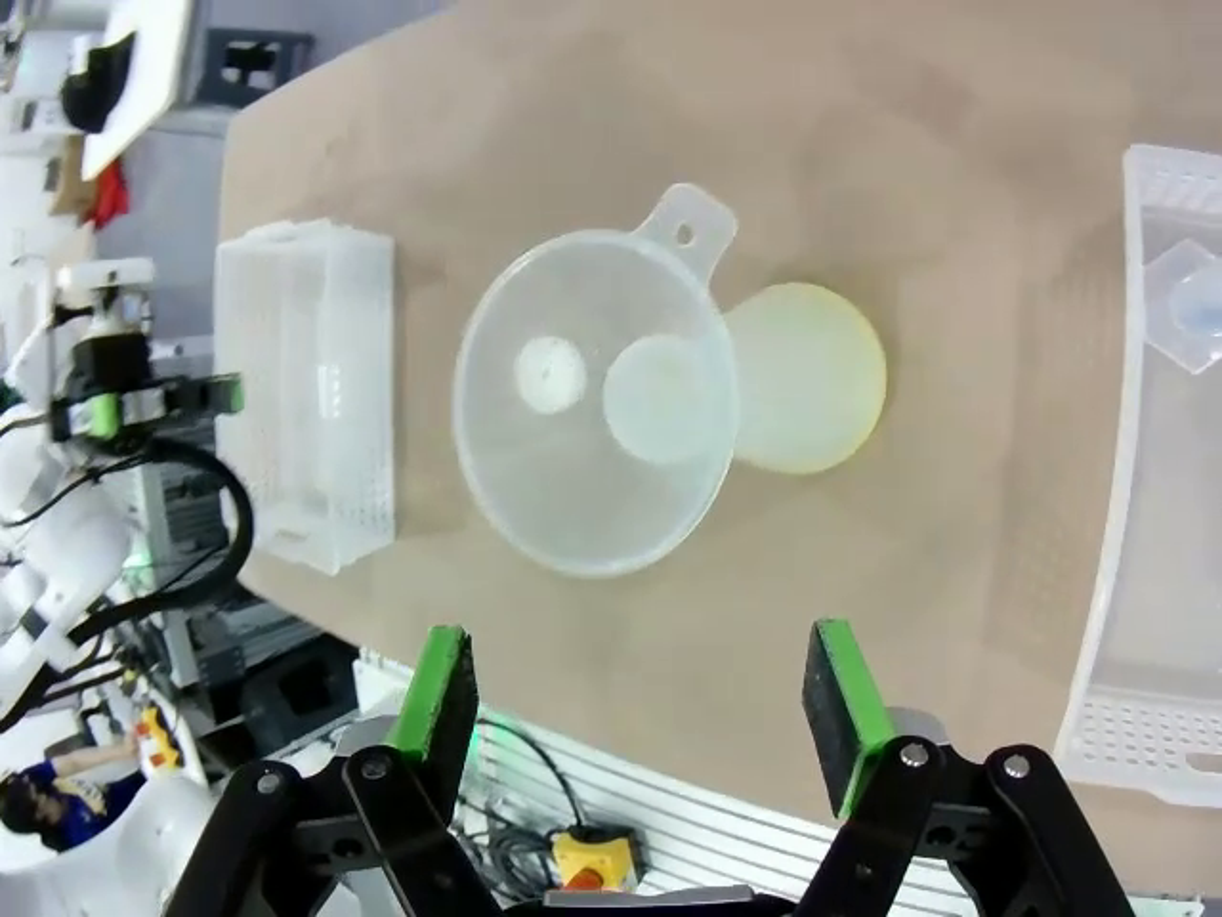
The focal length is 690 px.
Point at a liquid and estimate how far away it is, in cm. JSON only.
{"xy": [823, 381], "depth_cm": 36.3}
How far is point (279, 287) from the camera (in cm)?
63.1
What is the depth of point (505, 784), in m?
0.792
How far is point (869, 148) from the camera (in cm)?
33.5
